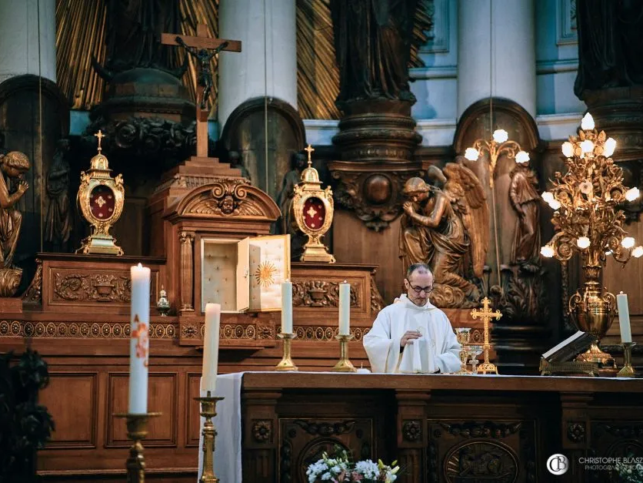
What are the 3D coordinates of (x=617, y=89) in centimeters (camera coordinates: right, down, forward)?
(327, -168, 1415)

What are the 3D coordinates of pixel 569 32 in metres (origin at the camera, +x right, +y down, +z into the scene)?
(2.97, -2.50, 15.32)

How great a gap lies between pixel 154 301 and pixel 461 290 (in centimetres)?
347

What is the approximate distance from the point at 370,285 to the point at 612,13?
4.18 metres

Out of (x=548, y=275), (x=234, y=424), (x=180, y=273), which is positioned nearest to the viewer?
(x=234, y=424)

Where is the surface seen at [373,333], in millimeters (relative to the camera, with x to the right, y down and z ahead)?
(356, 633, 8781)

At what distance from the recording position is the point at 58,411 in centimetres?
1118

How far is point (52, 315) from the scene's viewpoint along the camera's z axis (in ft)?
37.4

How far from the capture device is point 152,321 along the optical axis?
1167 centimetres

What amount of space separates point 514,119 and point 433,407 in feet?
23.4

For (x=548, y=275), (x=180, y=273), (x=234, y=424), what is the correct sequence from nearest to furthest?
(x=234, y=424) → (x=180, y=273) → (x=548, y=275)

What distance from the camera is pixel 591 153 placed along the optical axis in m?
10.6

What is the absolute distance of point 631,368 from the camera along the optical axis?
8850mm

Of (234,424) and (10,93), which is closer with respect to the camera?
(234,424)

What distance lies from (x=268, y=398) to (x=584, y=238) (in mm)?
3822

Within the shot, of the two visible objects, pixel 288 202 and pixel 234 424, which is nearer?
pixel 234 424

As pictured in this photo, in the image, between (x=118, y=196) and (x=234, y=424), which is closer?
(x=234, y=424)

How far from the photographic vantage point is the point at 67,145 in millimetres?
13330

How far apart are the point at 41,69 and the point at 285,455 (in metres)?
7.21

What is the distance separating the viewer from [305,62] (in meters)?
15.6

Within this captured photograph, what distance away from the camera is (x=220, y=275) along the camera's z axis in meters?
12.2

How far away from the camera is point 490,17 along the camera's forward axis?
48.6 ft

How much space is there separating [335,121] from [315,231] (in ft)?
8.05
